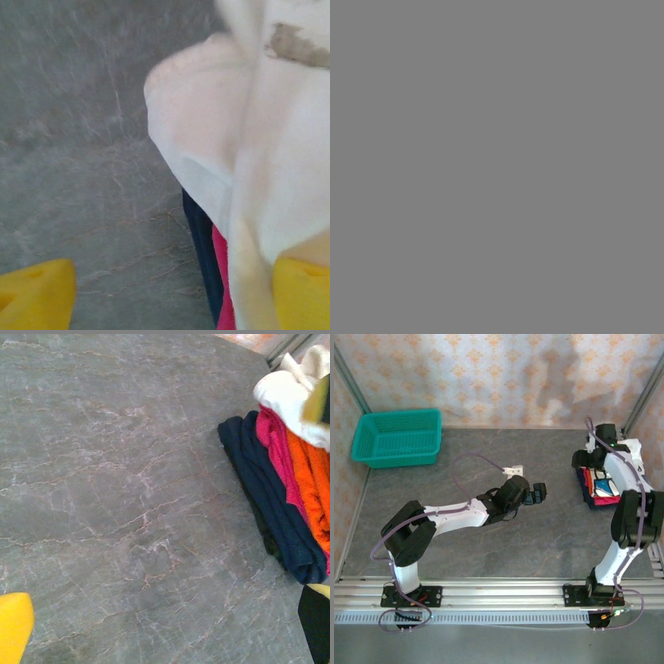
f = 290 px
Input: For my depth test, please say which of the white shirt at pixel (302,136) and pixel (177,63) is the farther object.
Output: pixel (177,63)
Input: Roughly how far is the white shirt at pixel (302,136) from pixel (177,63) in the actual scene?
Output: roughly 5.4 centimeters
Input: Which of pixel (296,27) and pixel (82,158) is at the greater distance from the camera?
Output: pixel (82,158)
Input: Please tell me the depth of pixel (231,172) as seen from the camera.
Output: roughly 10.0 centimeters
